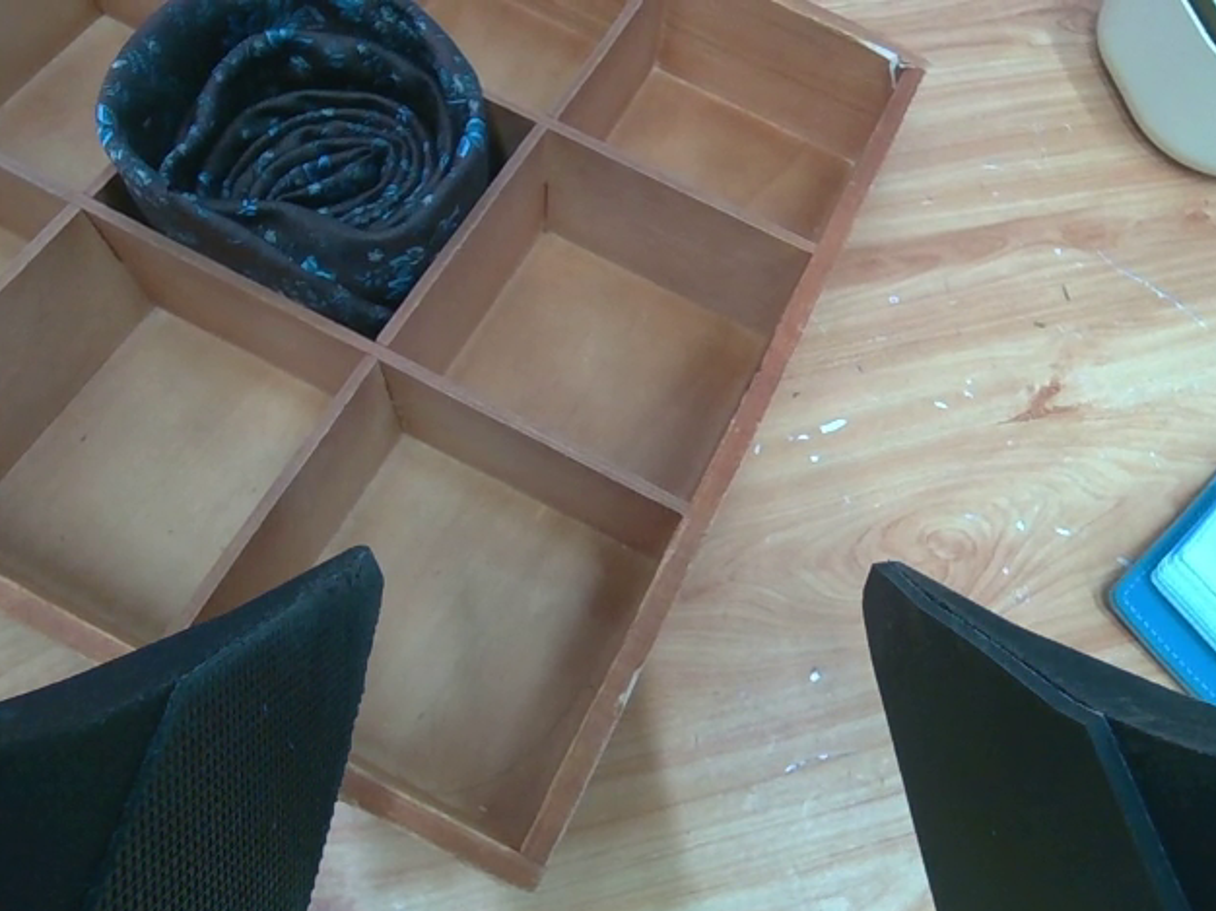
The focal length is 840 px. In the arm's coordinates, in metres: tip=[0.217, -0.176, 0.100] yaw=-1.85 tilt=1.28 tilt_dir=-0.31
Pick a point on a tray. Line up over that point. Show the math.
Tray: pixel (94, 428)
Going straight down, the gripper lands at: (588, 664)
Error right in the picture ~ -0.139 m
Error up in the picture ~ 0.058 m
Picture right, in the arm's axes = (cos(yaw), sin(yaw)) = (cos(-1.85), sin(-1.85)) = (-0.276, -0.961)
Picture up, in the arm's axes = (-sin(yaw), cos(yaw)) = (0.961, -0.276)
Move = error right * picture right + error up * picture up = -0.139 * (-0.276, -0.961) + 0.058 * (0.961, -0.276) = (0.094, 0.118) m
Target = tip + move = (0.217, -0.176) + (0.094, 0.118) = (0.311, -0.058) m
Distance to move = sqrt(0.094**2 + 0.118**2) = 0.151 m
Lined up before moving (within 0.02 m)? 0.151 >= 0.02, so no
